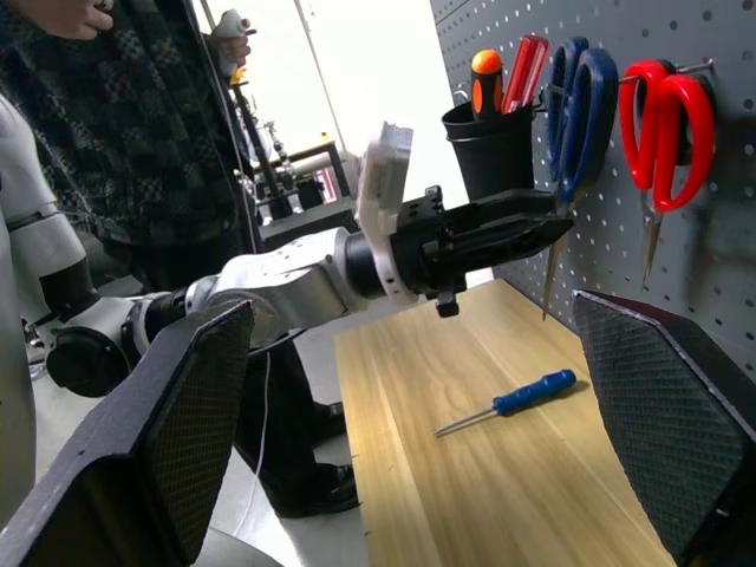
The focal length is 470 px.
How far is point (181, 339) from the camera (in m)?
0.07
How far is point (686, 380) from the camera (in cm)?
6.6
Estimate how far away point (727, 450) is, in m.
0.06
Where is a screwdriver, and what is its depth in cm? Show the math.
Pixel: (555, 383)
Edges: (436, 435), (574, 374)
Size in pixels = sqrt((574 - 436)**2 + (435 - 374)**2) = 151 px
Actual size ~ 15.0 cm
Depth = focal length * actual size / size in pixels = 470 * 15.0 / 151 = 46.7 cm
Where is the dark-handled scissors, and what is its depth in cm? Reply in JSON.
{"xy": [670, 93], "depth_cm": 24.7}
